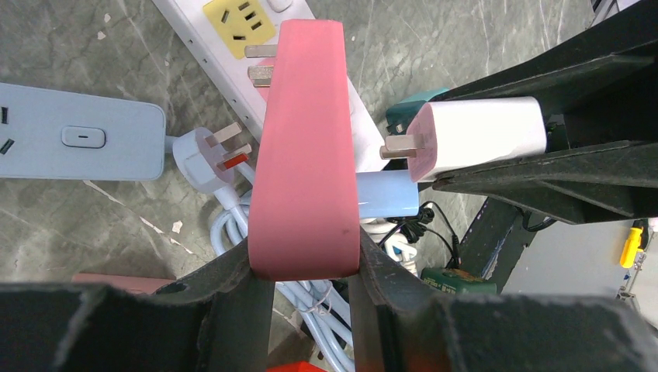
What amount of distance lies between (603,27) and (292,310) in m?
0.259

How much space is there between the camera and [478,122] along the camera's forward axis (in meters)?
0.124

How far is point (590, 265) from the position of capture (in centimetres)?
59.0

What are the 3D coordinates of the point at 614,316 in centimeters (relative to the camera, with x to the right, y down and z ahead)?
(2.9, 1.3, 3.3)

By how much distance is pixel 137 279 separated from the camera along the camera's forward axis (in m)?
0.212

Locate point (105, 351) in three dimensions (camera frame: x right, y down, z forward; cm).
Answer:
(-2.6, 1.9, 3.9)

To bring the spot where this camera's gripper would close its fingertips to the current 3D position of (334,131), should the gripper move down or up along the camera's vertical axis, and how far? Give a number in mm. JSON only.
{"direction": "up", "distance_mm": 36}

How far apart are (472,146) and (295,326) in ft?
0.726

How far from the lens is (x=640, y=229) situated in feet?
2.184

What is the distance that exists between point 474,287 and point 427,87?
0.651 feet

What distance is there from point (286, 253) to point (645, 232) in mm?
901

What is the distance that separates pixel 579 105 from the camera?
0.155m

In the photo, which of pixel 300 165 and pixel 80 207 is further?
pixel 80 207

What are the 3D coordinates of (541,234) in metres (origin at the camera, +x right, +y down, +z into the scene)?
(0.309, 0.067, 0.480)

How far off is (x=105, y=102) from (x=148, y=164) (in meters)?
0.038

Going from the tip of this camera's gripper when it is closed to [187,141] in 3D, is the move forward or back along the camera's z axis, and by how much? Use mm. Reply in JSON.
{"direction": "forward", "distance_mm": 29}

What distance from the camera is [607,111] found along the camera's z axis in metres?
0.146

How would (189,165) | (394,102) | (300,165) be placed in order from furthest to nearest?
1. (394,102)
2. (189,165)
3. (300,165)

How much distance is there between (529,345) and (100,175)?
20.0cm

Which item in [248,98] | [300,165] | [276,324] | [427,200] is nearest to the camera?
[300,165]

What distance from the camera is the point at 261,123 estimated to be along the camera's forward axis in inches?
8.52

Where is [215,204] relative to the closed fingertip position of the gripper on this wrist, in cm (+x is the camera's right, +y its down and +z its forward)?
(-7.3, -0.6, 8.6)

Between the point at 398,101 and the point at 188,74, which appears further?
the point at 398,101

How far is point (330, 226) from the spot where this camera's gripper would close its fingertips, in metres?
0.062

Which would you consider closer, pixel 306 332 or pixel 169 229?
pixel 169 229

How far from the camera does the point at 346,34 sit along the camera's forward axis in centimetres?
27.6

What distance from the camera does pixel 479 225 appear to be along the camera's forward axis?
40.0 centimetres
